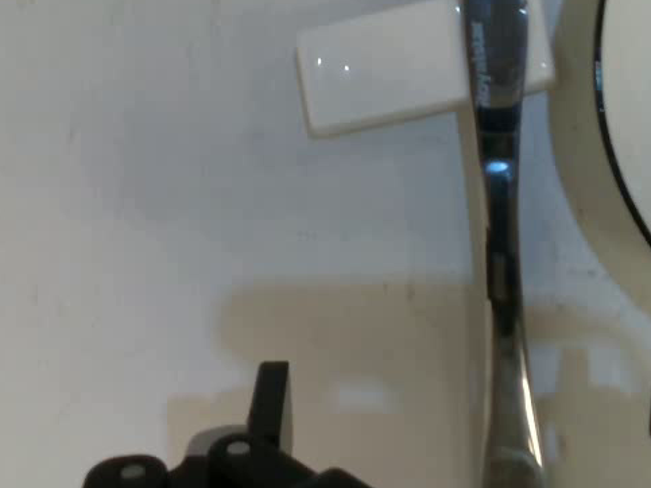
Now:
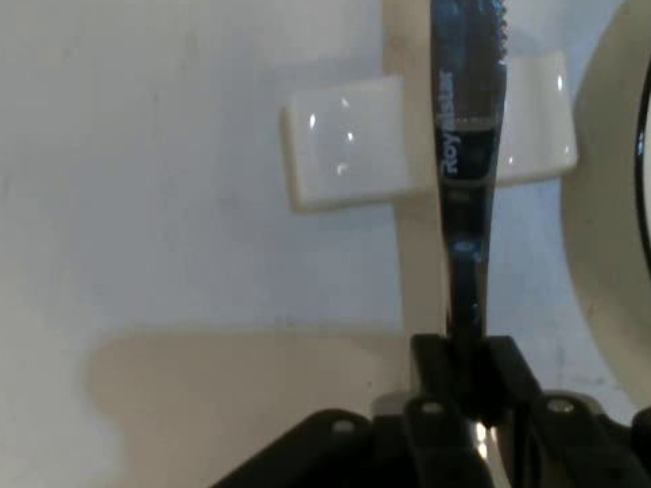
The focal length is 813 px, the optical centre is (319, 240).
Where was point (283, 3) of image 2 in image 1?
out of view
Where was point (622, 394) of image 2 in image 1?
[612, 283]
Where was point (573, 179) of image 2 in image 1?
[556, 90]
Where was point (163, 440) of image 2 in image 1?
[215, 340]
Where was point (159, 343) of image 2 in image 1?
[206, 258]
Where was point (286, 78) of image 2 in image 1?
[299, 20]
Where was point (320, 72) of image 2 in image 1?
[328, 11]
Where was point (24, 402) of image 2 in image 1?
[101, 313]
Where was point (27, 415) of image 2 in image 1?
[104, 324]
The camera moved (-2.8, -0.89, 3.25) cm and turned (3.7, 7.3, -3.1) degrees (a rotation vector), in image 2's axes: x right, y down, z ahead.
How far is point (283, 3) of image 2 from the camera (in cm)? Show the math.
In image 1: out of view, so can't triangulate
Estimated depth ~ 23.7 cm
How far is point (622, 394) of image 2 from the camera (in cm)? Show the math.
In image 1: (612, 283)
Lens distortion: small
With the camera's turn undone = (612, 283) rotated by (-3.7, -7.3, 3.1) degrees = (497, 346)
Disparity in x = 497 - 622 = -125 px
Pixels from centre = 497 - 319 = 178 px
Depth = (focal length * move right - pixels from centre * move ahead) / disparity = (813 * (-2.8) - 178 * 3.25) / (-125) = (-2276.4 - 578.5) / (-125) = -2854.9 / (-125) = 22.8 cm
